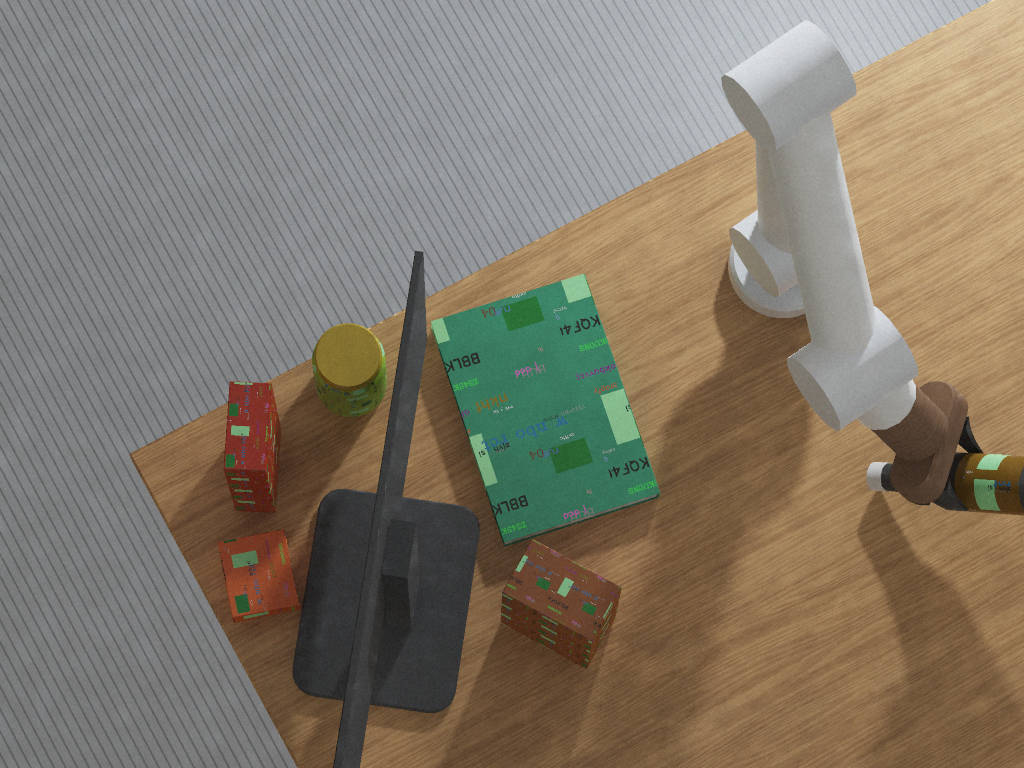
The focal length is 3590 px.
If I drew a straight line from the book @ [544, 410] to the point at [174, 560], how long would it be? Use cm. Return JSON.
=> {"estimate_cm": 87}
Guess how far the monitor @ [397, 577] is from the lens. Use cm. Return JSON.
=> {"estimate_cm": 345}
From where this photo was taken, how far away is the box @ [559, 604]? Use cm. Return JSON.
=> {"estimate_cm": 356}
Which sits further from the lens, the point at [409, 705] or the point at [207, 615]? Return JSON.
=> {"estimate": "point at [207, 615]"}
